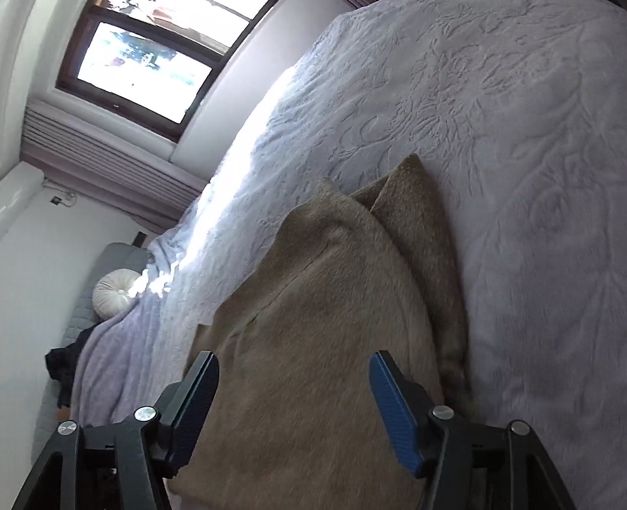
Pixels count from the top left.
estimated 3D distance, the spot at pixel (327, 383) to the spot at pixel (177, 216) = 236.6 cm
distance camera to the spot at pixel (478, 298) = 11.7 cm
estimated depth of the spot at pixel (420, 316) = 12.9 cm
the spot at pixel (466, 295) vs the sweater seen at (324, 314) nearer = the spot at pixel (466, 295)
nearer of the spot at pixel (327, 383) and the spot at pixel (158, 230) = the spot at pixel (327, 383)
